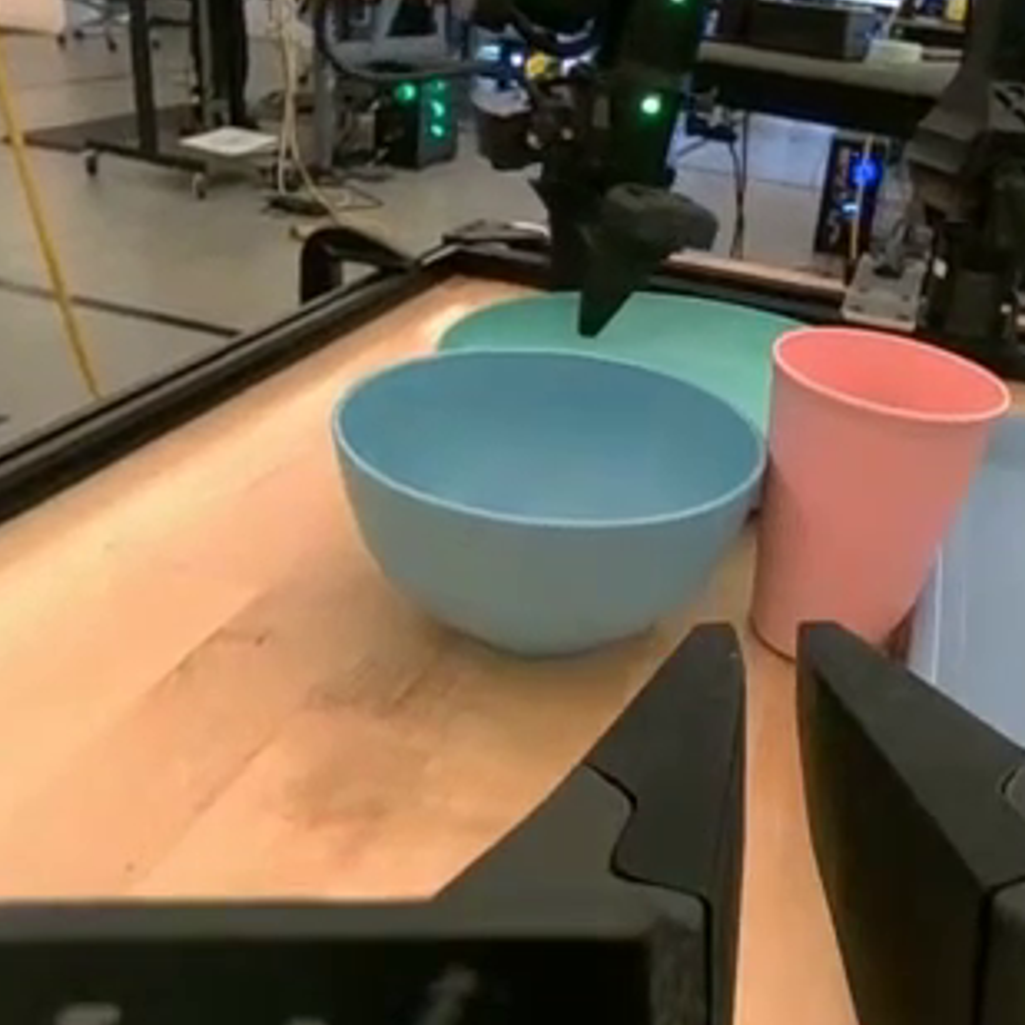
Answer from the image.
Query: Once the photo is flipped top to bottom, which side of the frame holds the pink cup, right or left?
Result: right
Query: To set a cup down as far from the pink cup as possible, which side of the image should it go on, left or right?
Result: left
